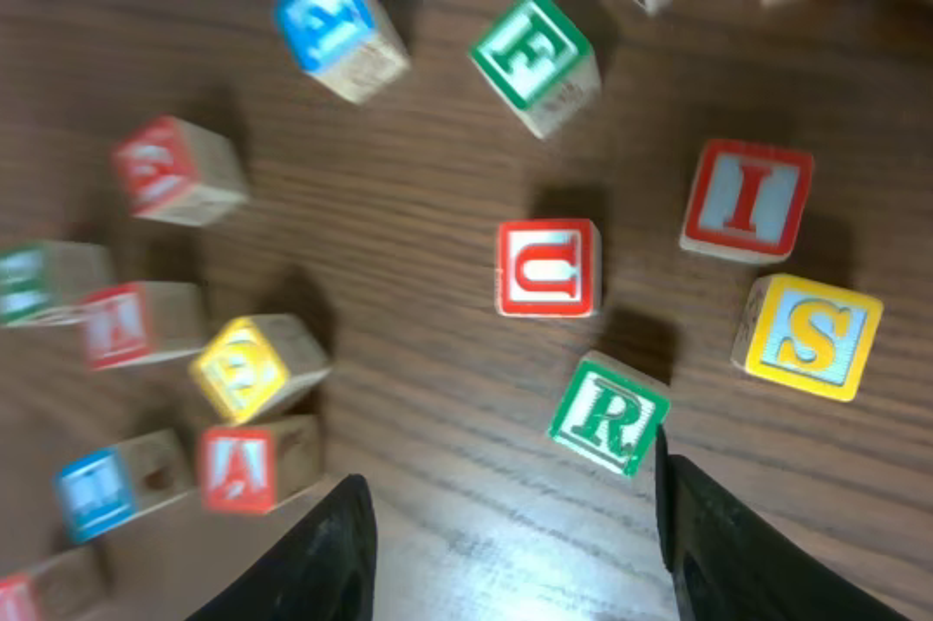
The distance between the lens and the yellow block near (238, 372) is 8.1 in.
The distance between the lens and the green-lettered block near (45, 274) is 9.1 in.
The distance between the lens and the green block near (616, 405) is 6.8 in.
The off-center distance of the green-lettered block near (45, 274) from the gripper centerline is 7.5 in to the left.
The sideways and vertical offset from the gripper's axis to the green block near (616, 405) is 1.4 in to the right and 1.1 in down.
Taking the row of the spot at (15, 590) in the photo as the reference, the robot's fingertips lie above it.
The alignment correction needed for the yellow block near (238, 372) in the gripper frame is 3.8 in to the left and 1.4 in down.
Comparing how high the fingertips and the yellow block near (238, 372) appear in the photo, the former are lower.
